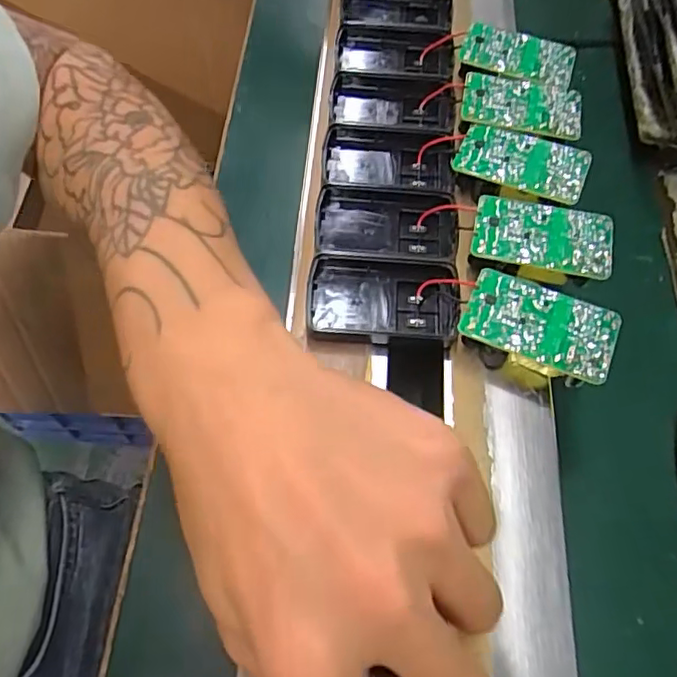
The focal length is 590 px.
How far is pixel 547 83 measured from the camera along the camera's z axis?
0.32 metres

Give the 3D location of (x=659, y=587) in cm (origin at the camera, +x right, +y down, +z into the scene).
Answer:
(15.4, 11.9, 27.9)

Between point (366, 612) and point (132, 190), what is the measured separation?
0.17 metres

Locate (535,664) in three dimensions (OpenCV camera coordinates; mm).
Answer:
(73, 120, 217)

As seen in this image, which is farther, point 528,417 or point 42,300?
point 42,300

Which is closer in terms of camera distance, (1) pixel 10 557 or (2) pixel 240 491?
(2) pixel 240 491

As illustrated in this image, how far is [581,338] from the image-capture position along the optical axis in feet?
0.82

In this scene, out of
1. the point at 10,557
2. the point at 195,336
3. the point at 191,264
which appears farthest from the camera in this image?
the point at 10,557

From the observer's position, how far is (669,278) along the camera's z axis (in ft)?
1.17

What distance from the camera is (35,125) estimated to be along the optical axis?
0.848 ft

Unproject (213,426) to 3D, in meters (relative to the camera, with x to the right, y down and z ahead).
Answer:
(-0.035, 0.025, 0.166)

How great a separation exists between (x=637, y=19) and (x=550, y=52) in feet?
0.45

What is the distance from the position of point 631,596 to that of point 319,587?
205mm

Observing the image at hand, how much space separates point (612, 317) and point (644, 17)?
0.28 metres

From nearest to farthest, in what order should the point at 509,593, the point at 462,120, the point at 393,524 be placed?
the point at 393,524 < the point at 509,593 < the point at 462,120

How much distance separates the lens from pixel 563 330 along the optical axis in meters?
0.25

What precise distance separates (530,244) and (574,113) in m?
0.09

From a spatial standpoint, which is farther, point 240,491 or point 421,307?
point 421,307

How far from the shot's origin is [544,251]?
0.888 feet

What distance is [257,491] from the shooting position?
15.5 centimetres

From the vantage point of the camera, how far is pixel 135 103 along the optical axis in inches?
10.60

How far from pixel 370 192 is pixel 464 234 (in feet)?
0.18

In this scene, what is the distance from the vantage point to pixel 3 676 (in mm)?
337
